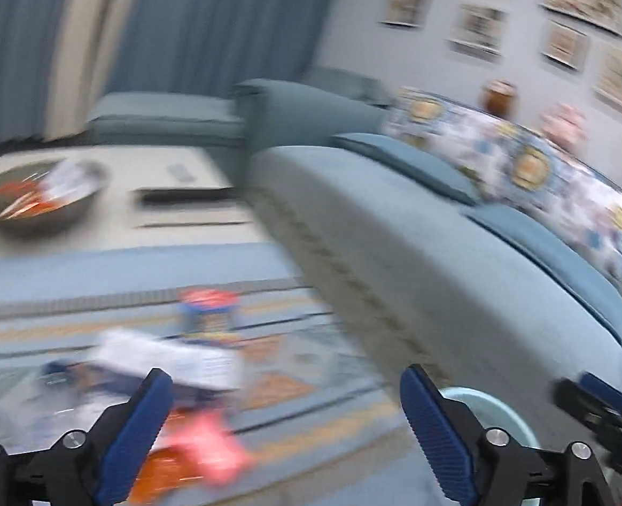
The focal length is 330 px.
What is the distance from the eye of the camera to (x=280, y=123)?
4.245 feet

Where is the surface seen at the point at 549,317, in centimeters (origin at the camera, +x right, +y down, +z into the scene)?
(53.7, 12.7, 58.5)

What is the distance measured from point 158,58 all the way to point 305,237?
69.45 inches

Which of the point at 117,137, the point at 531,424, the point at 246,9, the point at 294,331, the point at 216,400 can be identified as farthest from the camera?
the point at 246,9

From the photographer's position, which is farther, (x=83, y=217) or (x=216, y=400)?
(x=83, y=217)

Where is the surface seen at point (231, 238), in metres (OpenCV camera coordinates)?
(-0.136, -0.026, 0.556)

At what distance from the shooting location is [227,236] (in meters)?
0.556

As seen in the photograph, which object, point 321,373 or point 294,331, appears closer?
point 321,373

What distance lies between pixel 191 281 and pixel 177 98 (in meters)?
1.732

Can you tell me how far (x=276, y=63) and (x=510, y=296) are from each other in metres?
2.327

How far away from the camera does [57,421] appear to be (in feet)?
0.638

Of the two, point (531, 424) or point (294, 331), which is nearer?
point (294, 331)

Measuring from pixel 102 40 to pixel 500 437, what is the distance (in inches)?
96.97

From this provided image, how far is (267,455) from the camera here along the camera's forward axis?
24.4 cm

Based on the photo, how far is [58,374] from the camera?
9.19 inches

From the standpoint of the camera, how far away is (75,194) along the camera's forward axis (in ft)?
1.599

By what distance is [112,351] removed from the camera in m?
0.239

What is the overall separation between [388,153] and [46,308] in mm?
1197

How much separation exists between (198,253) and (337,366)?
269 mm

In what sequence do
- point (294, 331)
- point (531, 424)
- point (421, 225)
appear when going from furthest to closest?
point (421, 225) > point (531, 424) > point (294, 331)

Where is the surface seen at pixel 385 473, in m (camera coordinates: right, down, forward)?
(0.075, 0.204, 0.254)

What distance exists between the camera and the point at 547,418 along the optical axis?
0.457 meters

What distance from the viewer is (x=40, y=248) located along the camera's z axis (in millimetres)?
374
